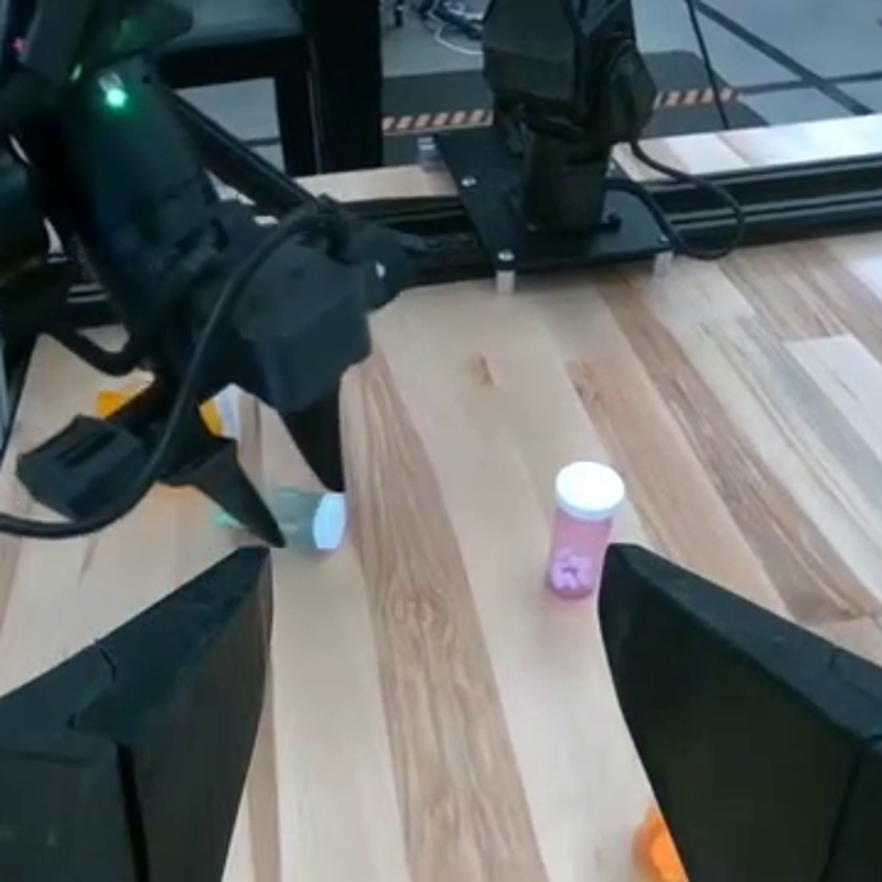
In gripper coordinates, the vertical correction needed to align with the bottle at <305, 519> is 4.5 inches down.
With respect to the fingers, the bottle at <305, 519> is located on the left.
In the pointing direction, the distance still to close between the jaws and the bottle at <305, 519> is 10.0 inches.
